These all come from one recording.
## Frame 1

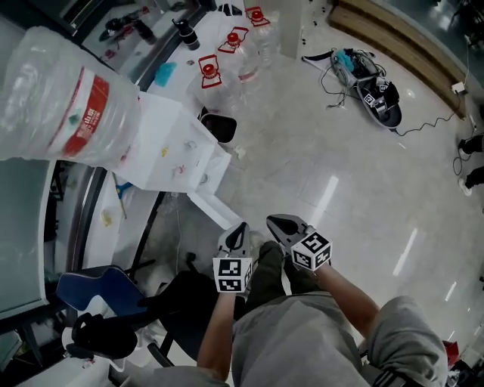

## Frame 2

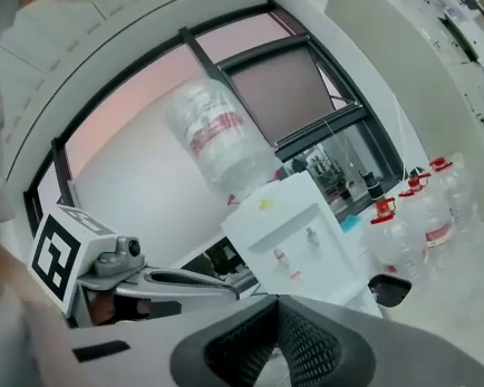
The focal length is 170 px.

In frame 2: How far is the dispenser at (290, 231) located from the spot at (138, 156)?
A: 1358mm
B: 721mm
A: 1358mm
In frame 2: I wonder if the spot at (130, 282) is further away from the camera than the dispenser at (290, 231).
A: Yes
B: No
B: No
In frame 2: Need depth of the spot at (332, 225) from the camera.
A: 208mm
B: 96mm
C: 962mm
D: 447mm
D: 447mm
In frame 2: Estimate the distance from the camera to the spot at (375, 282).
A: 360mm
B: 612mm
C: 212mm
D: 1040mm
B: 612mm
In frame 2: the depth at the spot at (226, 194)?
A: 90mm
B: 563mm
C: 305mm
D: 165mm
B: 563mm
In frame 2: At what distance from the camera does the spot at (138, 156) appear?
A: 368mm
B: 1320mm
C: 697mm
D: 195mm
B: 1320mm
